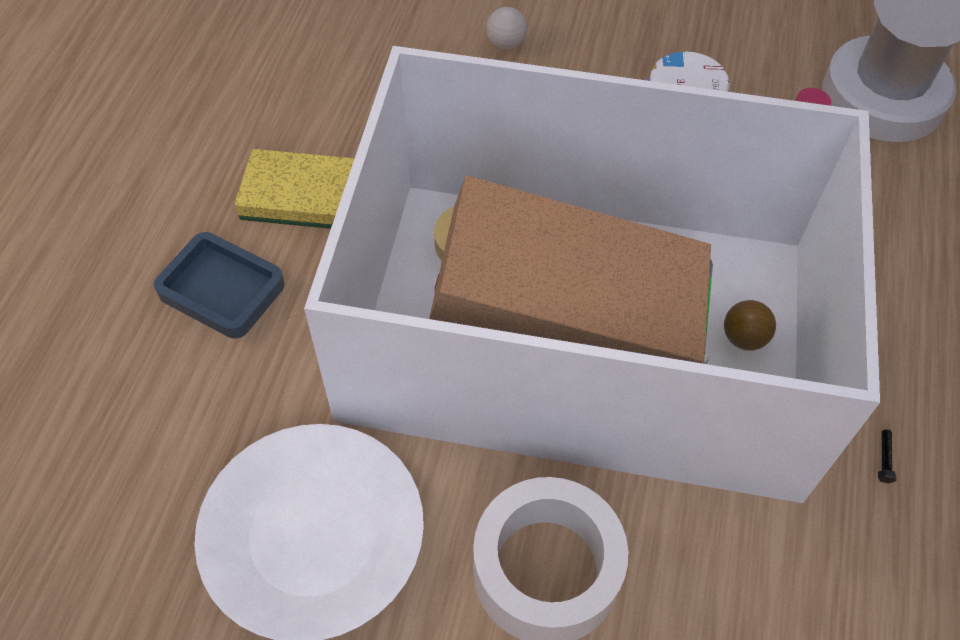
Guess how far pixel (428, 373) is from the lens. 0.701 meters
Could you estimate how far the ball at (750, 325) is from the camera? 0.805 meters
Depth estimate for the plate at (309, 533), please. 0.745 meters
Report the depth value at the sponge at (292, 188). 0.901 meters
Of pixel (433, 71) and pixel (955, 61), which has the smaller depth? Pixel (433, 71)
